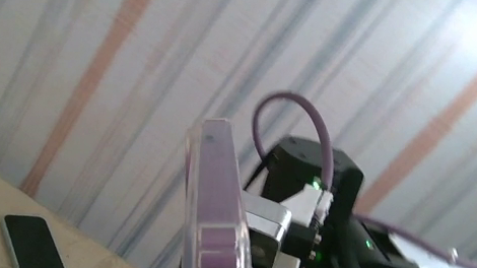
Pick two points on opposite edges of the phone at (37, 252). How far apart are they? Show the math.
True size: about 7.2 cm
Edges: (12, 260), (56, 247)
Size in the image = sqrt((56 - 12)^2 + (260 - 247)^2) = 46 px
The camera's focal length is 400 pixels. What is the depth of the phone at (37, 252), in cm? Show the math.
Depth = focal length * true size / size in the image = 400 * 7.2 / 46 = 62.6 cm
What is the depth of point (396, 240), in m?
0.366
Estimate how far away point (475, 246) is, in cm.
71.4
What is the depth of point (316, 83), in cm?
65.5
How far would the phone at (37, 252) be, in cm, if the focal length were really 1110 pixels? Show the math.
Depth = focal length * true size / size in the image = 1110 * 7.2 / 46 = 173.7 cm
